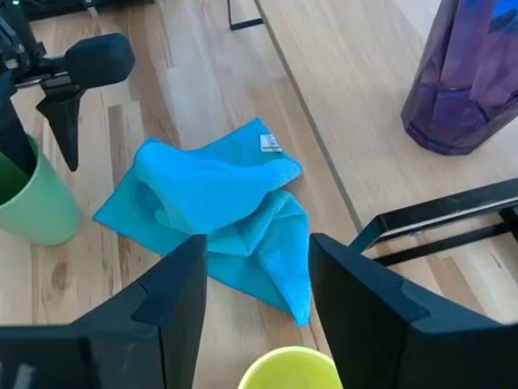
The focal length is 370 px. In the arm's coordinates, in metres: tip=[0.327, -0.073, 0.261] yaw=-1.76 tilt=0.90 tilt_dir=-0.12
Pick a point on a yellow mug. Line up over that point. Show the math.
Yellow mug: at (294, 366)
Spot straight below the gripper: (262, 356)
Gap right in the image ≈ 0.023 m
Gap up in the image ≈ -0.016 m
Image right, in the arm's axes = (cos(yaw), sin(yaw)) = (cos(-1.76), sin(-1.76)) = (-0.188, -0.982)
Image up, in the arm's axes = (-sin(yaw), cos(yaw)) = (0.982, -0.188)
Move = gap right × image right + gap up × image up = 0.023 × (-0.188, -0.982) + (-0.016) × (0.982, -0.188) = (-0.020, -0.020) m
New position = tip + move = (0.327, -0.073) + (-0.020, -0.020) = (0.307, -0.093) m
Distance to move = √((-0.020)² + (-0.020)²) = 0.028 m
Already lined up (within 0.02 m)? 0.028 ≥ 0.02, so no
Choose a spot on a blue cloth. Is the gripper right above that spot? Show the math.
Blue cloth: at (204, 191)
Spot straight below the gripper: (262, 356)
Gap right in the image ≈ -0.052 m
Gap up in the image ≈ 0.144 m
Image right, in the arm's axes = (cos(yaw), sin(yaw)) = (cos(-1.76), sin(-1.76)) = (-0.188, -0.982)
Image up, in the arm's axes = (-sin(yaw), cos(yaw)) = (0.982, -0.188)
Move = gap right × image right + gap up × image up = -0.052 × (-0.188, -0.982) + 0.144 × (0.982, -0.188) = (0.151, 0.024) m
New position = tip + move = (0.327, -0.073) + (0.151, 0.024) = (0.478, -0.049) m
Distance to move = √(0.151² + 0.024²) = 0.153 m
Lined up (within 0.02 m)? 0.153 ≥ 0.02, so no
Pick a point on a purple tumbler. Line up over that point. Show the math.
Purple tumbler: at (503, 51)
Spot straight below the gripper: (262, 356)
Gap right in the image ≈ 0.130 m
Gap up in the image ≈ 0.118 m
Image right, in the arm's axes = (cos(yaw), sin(yaw)) = (cos(-1.76), sin(-1.76)) = (-0.188, -0.982)
Image up, in the arm's axes = (-sin(yaw), cos(yaw)) = (0.982, -0.188)
Move = gap right × image right + gap up × image up = 0.130 × (-0.188, -0.982) + 0.118 × (0.982, -0.188) = (0.091, -0.150) m
New position = tip + move = (0.327, -0.073) + (0.091, -0.150) = (0.418, -0.223) m
Distance to move = √(0.091² + (-0.150)²) = 0.175 m
Already lined up (within 0.02 m)? 0.175 ≥ 0.02, so no
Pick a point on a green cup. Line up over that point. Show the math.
Green cup: at (25, 206)
Spot straight below the gripper: (262, 356)
Gap right in the image ≈ -0.200 m
Gap up in the image ≈ 0.105 m
Image right, in the arm's axes = (cos(yaw), sin(yaw)) = (cos(-1.76), sin(-1.76)) = (-0.188, -0.982)
Image up, in the arm's axes = (-sin(yaw), cos(yaw)) = (0.982, -0.188)
Move = gap right × image right + gap up × image up = -0.200 × (-0.188, -0.982) + 0.105 × (0.982, -0.188) = (0.141, 0.177) m
New position = tip + move = (0.327, -0.073) + (0.141, 0.177) = (0.468, 0.104) m
Distance to move = √(0.141² + 0.177²) = 0.226 m
Already lined up (within 0.02 m)? 0.226 ≥ 0.02, so no
